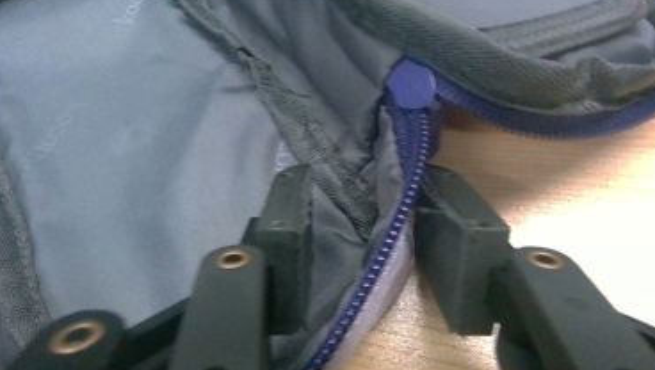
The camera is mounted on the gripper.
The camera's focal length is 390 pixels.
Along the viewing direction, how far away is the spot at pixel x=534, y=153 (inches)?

That's 4.6 inches.

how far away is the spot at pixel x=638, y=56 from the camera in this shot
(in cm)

Somewhere near 8.7 centimeters.

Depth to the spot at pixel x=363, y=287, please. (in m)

Close to 0.070 meters.

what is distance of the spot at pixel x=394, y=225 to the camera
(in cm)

It's 7.0 centimeters away.

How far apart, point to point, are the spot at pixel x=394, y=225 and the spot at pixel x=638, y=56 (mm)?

73 millimeters

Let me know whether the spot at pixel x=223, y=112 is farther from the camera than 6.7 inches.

no

